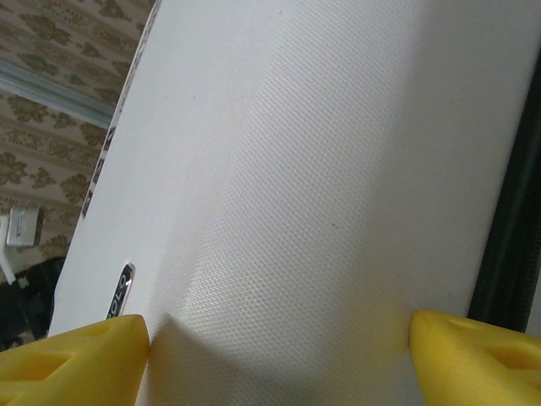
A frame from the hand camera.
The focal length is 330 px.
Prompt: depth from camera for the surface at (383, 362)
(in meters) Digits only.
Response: 0.086

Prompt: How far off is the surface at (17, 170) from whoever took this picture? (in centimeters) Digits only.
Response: 67.1

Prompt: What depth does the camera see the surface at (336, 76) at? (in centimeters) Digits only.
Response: 8.8

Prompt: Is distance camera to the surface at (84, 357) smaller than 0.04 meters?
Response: No.

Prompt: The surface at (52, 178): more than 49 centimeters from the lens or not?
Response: Yes.

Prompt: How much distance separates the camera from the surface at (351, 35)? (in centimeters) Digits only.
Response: 8.9

